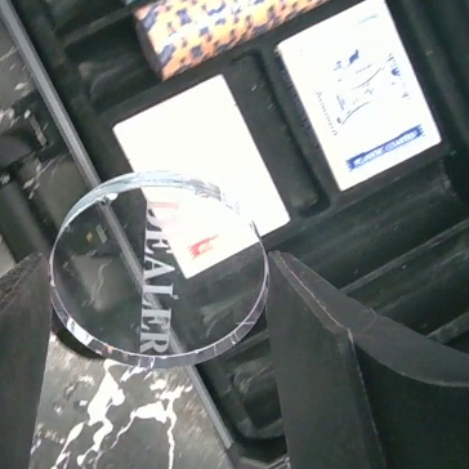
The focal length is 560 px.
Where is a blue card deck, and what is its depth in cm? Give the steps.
Location: (358, 92)
Opposite edges: (327, 18), (394, 166)
Size in pixels = √((394 - 327)² + (166 - 18)²) = 162 px
Physical size ≈ 9.2 cm
Distance from the camera = focal length × physical size / size in pixels = 560 × 9.2 / 162 = 31.8 cm
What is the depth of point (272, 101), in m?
0.330
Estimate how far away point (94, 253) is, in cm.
14.7
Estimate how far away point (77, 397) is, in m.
0.336
